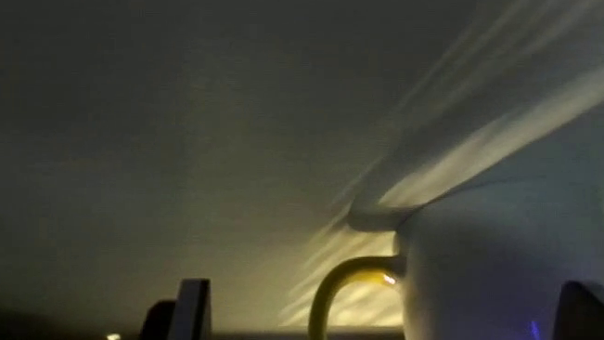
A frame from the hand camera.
Prompt: The spot at 194,221 vs the spot at 540,73: is the first one farther from the camera? Reply YES or NO.
Response: YES

Prompt: Is the yellow-handled white mug at 496,289 in excess of 40 centimetres from the lens? Reply YES or NO.
Response: NO

Prompt: Give me the range from the camera to the spot at 375,323. [centimeters] A rough figure will do. Number only.
Response: 35

